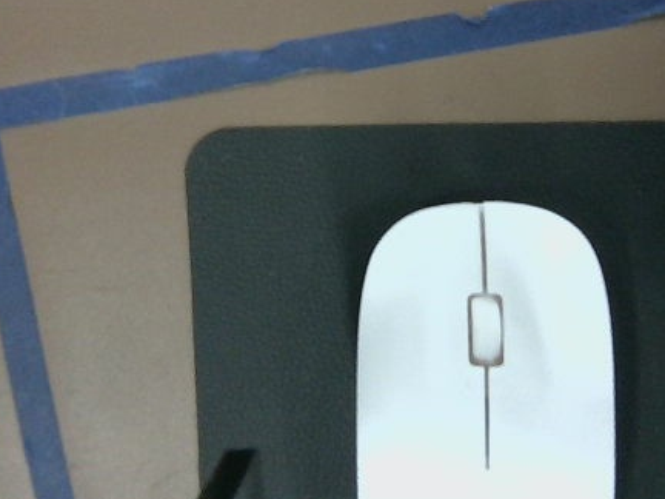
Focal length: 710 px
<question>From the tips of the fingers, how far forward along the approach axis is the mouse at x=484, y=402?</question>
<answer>0.5 inches from the fingertips.</answer>
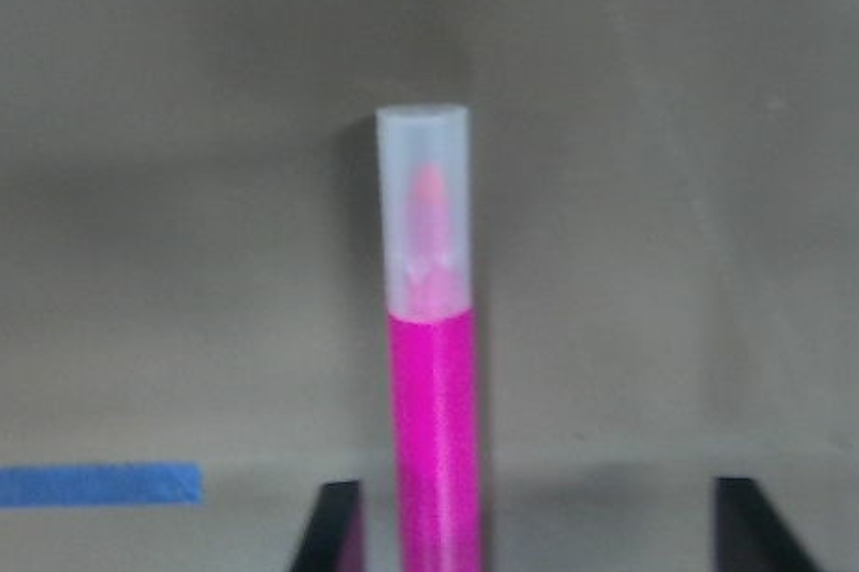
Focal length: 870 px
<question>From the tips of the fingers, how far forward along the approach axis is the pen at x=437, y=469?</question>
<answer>1.0 inches from the fingertips.</answer>
